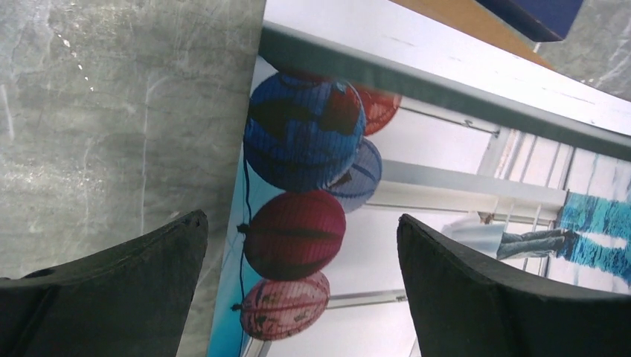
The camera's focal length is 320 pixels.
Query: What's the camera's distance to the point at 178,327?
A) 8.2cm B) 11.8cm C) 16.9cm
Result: B
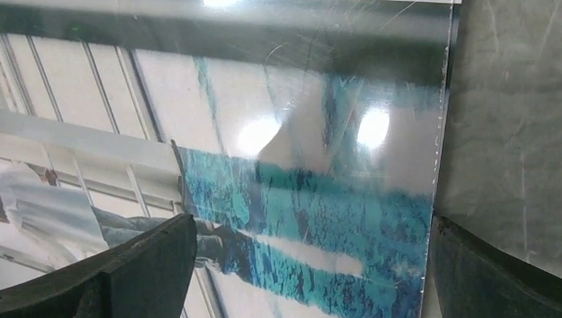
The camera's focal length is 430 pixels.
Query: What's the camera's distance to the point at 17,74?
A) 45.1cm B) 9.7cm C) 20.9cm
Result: C
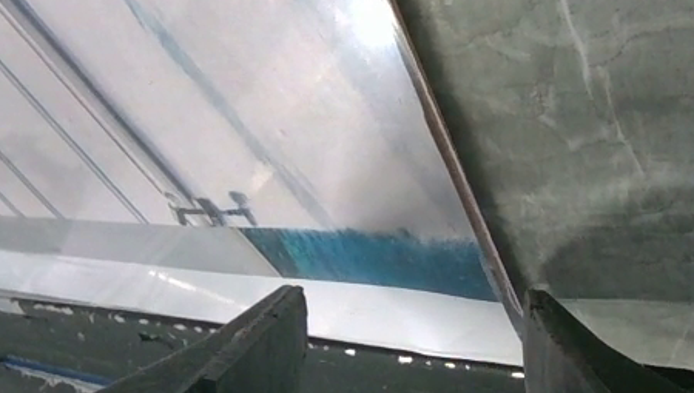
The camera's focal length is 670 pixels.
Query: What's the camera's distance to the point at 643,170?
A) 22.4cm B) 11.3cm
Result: B
